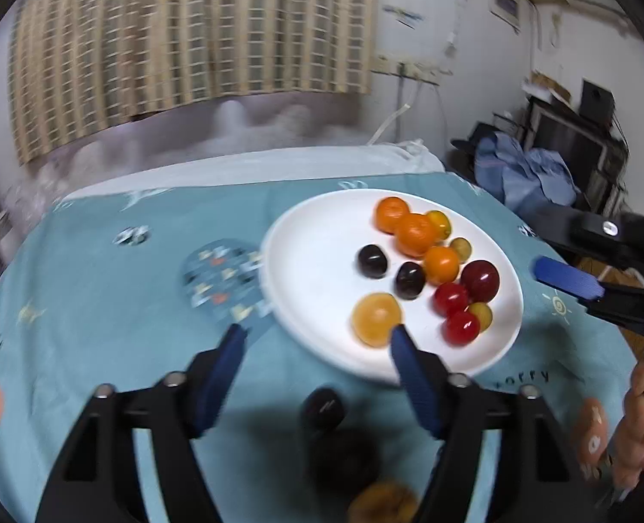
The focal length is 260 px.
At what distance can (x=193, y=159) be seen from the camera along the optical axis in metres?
0.864

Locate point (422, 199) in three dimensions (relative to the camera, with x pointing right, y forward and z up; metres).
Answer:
(0.131, 0.319, 0.080)

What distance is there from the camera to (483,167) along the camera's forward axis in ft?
2.735

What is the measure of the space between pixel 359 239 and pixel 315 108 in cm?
80.9

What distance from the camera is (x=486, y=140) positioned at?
0.810 metres

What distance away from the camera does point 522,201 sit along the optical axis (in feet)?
2.364

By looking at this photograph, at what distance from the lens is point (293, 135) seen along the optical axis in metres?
0.928

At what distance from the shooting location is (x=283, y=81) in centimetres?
73.4

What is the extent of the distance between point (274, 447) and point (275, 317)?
104 mm

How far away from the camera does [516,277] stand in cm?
21.5

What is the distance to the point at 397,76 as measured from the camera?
85.1 centimetres

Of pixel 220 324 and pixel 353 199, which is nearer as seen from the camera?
pixel 220 324

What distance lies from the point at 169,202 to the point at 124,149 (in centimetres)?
72.4

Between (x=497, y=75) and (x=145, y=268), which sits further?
(x=497, y=75)

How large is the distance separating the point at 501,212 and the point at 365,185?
24.7 centimetres

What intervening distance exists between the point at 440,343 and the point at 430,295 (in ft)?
0.176

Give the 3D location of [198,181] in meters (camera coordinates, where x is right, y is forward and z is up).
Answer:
(-0.209, 0.398, 0.135)

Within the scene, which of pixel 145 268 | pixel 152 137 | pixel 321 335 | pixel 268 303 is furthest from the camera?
pixel 152 137

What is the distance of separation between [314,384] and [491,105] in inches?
58.10

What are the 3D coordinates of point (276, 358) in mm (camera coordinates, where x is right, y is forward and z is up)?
(-33, 182, -71)

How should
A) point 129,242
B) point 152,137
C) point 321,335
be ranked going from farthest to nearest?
point 152,137, point 129,242, point 321,335

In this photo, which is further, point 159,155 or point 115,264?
point 159,155

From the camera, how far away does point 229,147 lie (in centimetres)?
88.3
